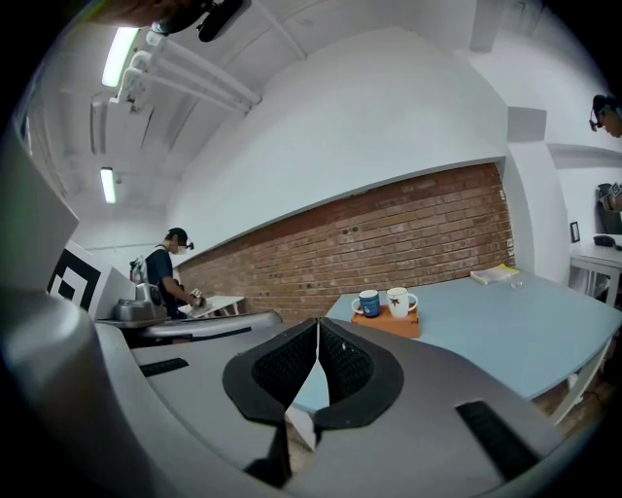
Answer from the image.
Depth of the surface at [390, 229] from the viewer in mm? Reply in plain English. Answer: About 842 millimetres from the camera.
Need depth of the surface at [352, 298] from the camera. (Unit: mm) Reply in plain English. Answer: 904 millimetres.
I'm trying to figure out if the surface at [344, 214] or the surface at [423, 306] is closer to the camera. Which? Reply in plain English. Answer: The closer one is the surface at [423, 306].
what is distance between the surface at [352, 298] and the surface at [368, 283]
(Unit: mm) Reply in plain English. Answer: I get 146 millimetres.
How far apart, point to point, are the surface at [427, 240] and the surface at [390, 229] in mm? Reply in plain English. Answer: roughly 233 millimetres
